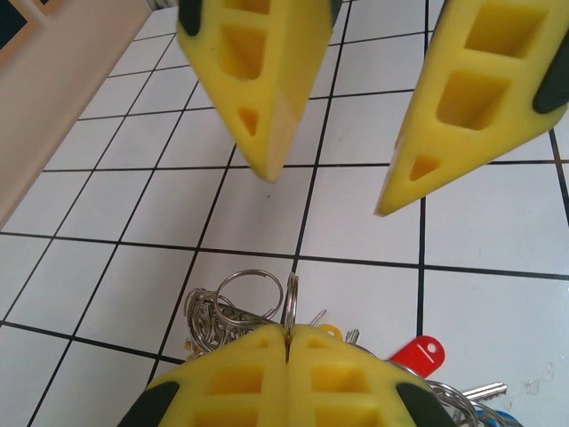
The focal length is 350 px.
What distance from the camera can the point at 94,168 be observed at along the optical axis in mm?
459

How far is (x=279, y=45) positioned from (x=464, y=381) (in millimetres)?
232

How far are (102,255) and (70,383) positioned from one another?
124mm

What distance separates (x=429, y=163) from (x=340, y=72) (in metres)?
0.378

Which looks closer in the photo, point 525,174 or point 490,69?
point 490,69

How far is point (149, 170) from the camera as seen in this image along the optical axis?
0.421 metres

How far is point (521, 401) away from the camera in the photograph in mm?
205

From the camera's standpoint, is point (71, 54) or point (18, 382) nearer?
point (18, 382)

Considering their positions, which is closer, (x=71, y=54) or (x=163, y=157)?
(x=163, y=157)

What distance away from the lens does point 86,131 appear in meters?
0.512

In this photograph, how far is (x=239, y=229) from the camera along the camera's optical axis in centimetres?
33.4

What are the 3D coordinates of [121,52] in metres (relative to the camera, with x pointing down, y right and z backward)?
(-0.294, -0.291, -0.627)

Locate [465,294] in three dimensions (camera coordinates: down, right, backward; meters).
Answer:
(0.055, 0.129, -0.246)

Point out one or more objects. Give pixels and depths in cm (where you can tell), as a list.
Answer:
- thin wire ring (291, 302)
- red tag (418, 351): 23.2 cm

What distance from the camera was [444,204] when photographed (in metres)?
0.287

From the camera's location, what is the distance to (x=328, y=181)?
13.16 inches

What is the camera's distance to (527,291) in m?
0.235

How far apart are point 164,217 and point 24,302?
17.2 centimetres
